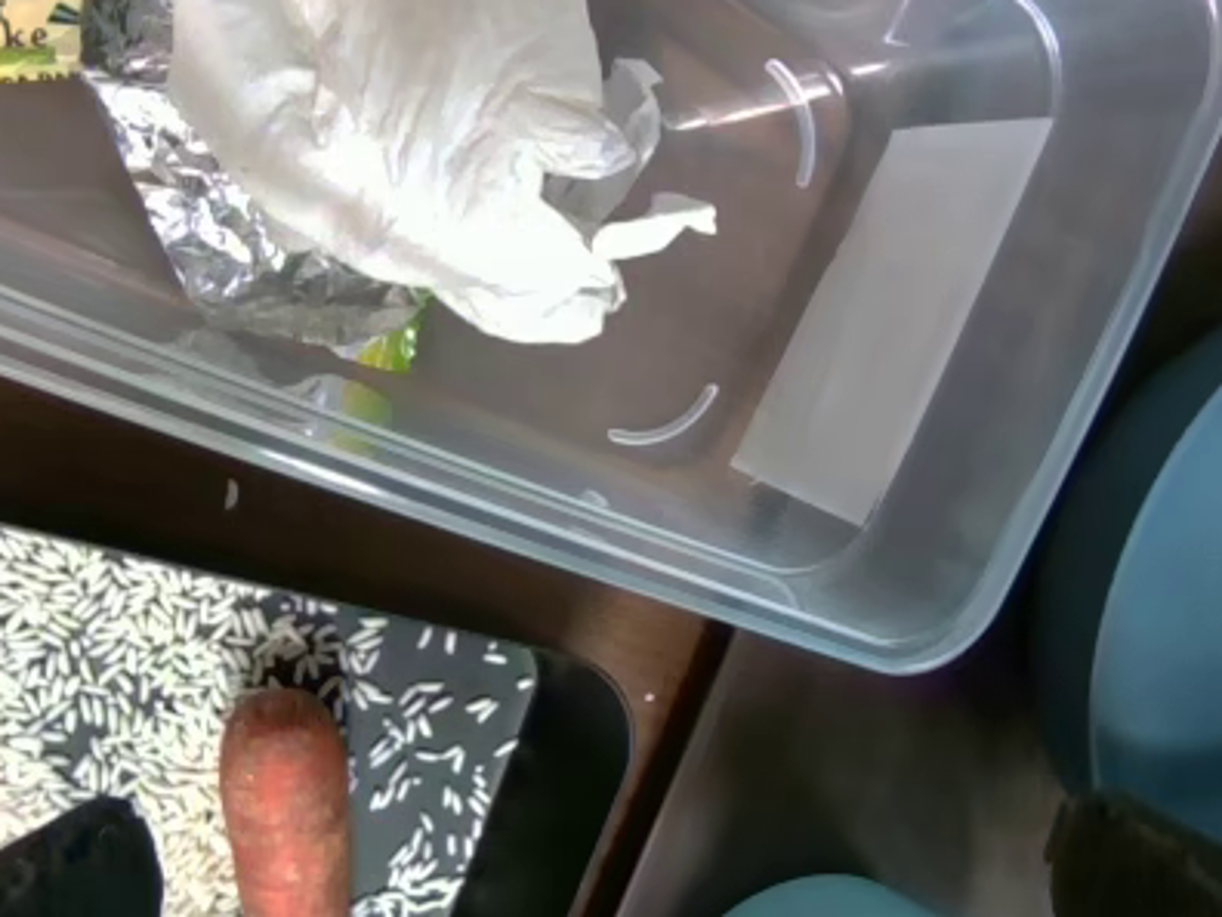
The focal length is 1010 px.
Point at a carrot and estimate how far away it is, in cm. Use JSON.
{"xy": [285, 757], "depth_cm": 21.1}
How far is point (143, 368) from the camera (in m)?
0.127
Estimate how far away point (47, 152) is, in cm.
18.9
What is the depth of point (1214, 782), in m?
0.347
